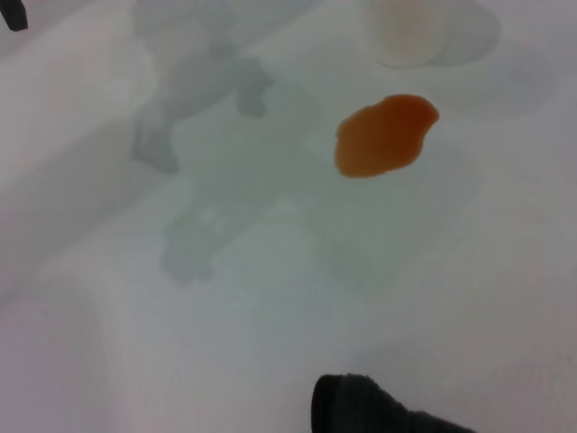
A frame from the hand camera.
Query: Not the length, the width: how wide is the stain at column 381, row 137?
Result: 6.9 cm
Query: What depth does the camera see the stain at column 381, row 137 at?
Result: 34.0 cm
